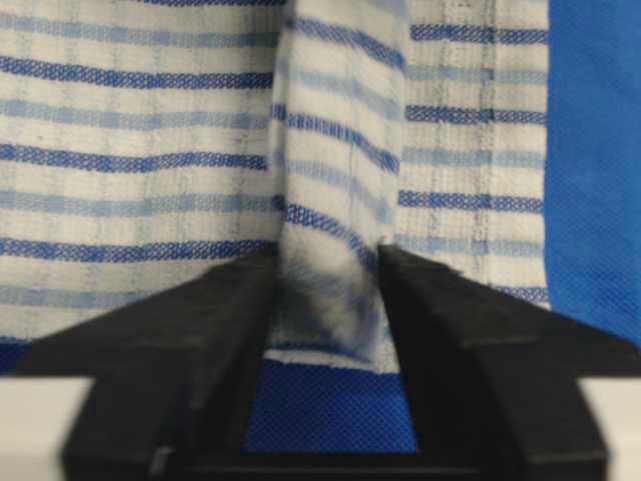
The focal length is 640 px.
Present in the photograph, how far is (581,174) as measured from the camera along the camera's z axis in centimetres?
18.8

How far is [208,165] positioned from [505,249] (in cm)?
8.8

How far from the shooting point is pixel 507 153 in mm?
187

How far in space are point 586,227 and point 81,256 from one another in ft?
0.477

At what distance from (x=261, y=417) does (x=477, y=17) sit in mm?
135

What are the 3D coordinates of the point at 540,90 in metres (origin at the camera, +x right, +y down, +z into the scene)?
(0.070, -0.044, 0.192)

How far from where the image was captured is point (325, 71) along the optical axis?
0.172m

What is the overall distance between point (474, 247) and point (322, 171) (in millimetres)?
49

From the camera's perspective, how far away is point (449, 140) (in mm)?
189

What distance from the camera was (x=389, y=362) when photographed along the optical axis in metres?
0.175

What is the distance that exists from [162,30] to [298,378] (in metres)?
0.110

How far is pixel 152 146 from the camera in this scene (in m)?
0.188

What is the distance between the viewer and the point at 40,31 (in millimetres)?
188

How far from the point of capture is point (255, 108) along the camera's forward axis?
7.36 inches

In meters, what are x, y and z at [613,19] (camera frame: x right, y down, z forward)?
(0.096, -0.069, 0.200)

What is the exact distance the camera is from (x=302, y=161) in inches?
6.56

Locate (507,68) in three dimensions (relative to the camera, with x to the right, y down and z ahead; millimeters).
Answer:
(60, -51, 193)

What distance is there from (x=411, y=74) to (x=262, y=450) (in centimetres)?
11.7
